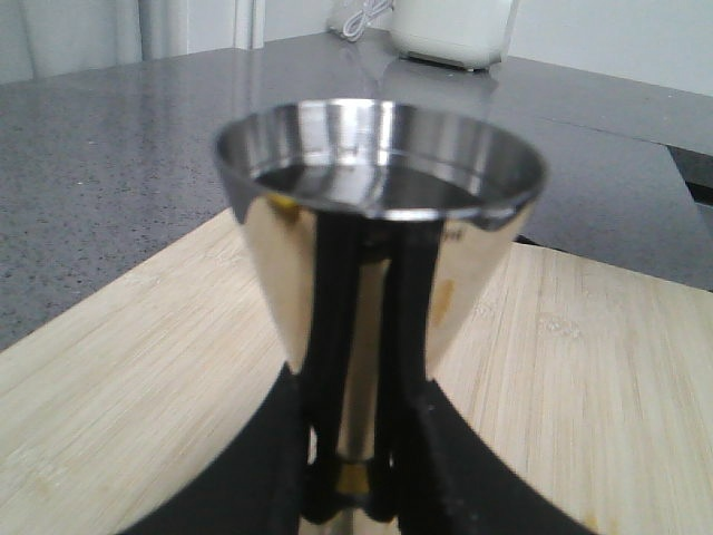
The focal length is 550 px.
What's the distance from my viewpoint to the white appliance at <451, 27> (centimetres)? Answer: 93.5 cm
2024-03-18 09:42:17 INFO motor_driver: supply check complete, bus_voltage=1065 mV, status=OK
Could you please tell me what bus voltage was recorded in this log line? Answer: The recorded bus voltage was 1065 mV.
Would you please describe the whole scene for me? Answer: A shiny, cup-like metal object with a round open rim is seen close up in the middle of the view, with dark shapes below it. Behind it is a pale wooden board on a dark, speckled countertop. A white appliance and a coiled white cord are partly visible at the back.
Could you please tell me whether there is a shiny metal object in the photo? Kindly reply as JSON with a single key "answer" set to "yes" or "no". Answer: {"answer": "yes"}
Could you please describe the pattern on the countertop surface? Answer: The dark grey countertop is covered in fine, lighter speckles.
